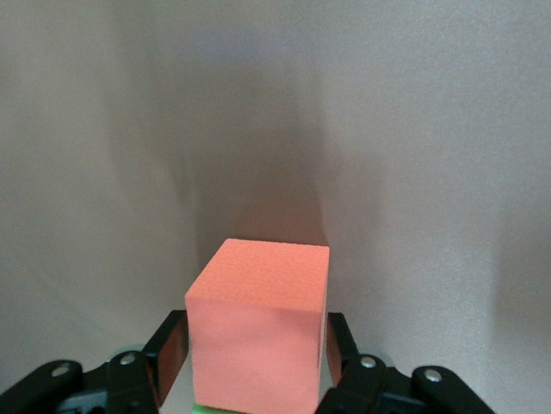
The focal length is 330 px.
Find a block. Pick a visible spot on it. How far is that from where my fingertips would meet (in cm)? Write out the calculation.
Where the fingertips would meet: at (257, 337), depth: about 16.4 cm
Block: at (255, 304), depth: about 13.3 cm
Ahead = object depth - fingertip depth = 13.3 - 16.4 = -3.1 cm
Right of the fingertips: about 0.1 cm
Down from the fingertips: about -2.5 cm
Distance = sqrt(ahead^2 + right^2 + down^2) = sqrt((-3.1)^2 + 0.1^2 + (-2.5)^2) = 4.0 cm
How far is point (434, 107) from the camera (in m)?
0.15
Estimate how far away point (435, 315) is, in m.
0.18
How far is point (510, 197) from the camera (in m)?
0.15
